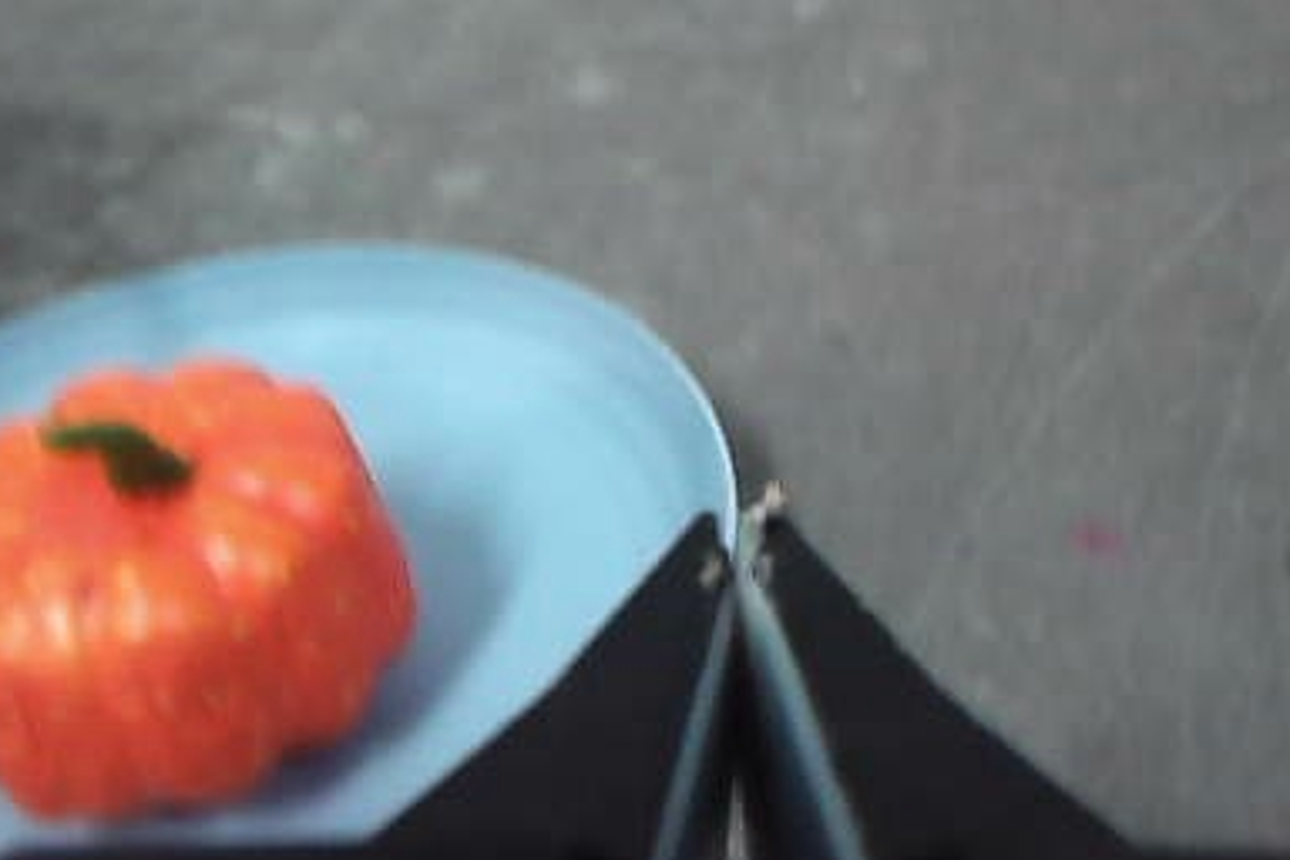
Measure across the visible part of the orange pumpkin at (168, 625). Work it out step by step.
True size ≈ 6.7 cm
Edge pixels: (47, 415), (257, 779)
Size in the image = √((257 − 47)² + (779 − 415)²) = 420 px
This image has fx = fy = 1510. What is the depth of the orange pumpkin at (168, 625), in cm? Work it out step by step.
Depth = focal length × true size / size in the image = 1510 × 6.7 / 420 = 24.1 cm
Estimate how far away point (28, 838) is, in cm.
25.7
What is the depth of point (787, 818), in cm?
9.6
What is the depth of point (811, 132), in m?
0.440
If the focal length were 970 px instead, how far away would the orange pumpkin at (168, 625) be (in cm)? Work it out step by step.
Depth = focal length × true size / size in the image = 970 × 6.7 / 420 = 15.5 cm
